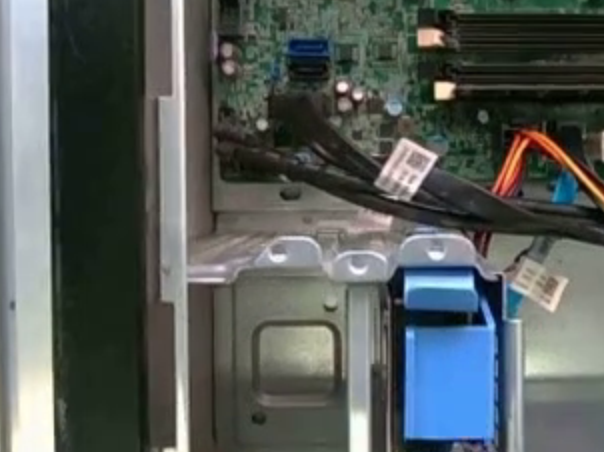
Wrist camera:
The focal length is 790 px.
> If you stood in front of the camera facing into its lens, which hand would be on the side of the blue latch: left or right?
Left.
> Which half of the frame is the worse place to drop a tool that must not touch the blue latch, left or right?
Right.
